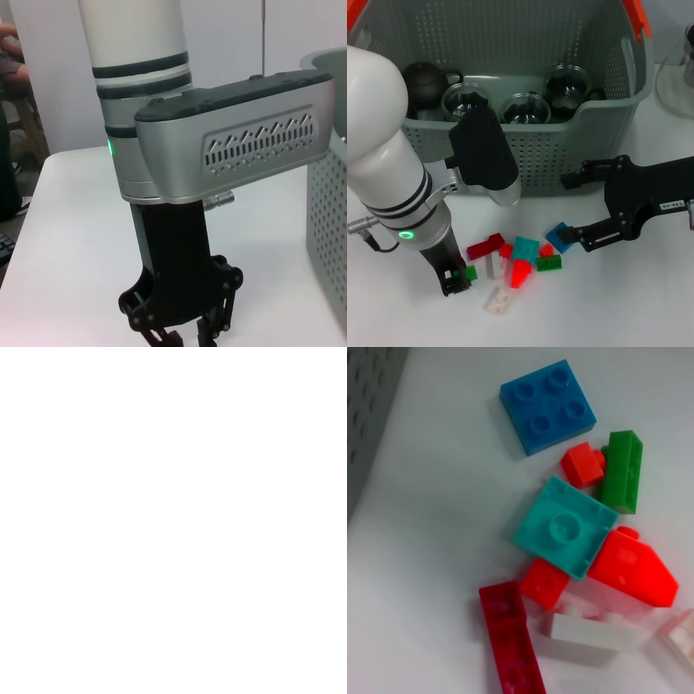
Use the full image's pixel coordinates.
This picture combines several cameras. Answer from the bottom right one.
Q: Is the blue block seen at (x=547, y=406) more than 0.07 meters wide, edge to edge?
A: Nope
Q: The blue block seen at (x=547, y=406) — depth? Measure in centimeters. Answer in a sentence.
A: The blue block seen at (x=547, y=406) is at a depth of 19.6 centimeters.
